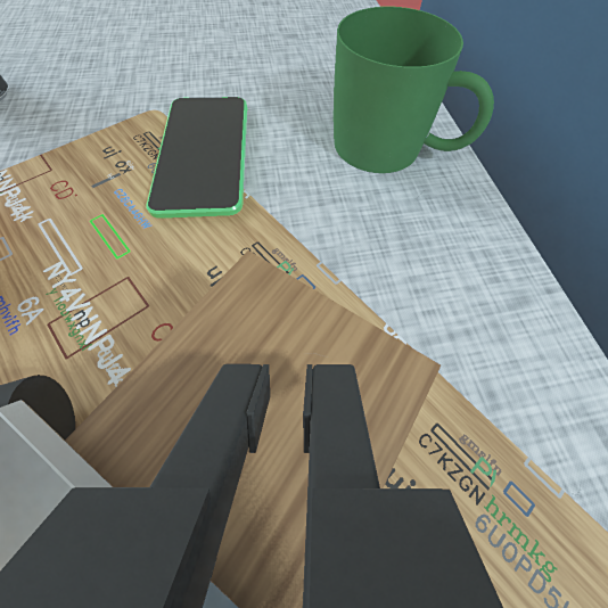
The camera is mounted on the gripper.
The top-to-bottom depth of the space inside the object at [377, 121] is 3.3 inches.
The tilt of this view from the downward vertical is 27 degrees.
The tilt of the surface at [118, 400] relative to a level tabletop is 0 degrees.
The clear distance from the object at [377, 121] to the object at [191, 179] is 3.3 inches.
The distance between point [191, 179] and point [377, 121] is 6.2 inches.
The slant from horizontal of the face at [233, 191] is 2 degrees.
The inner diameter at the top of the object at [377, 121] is 3.5 inches.
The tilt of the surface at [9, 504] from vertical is 48 degrees.
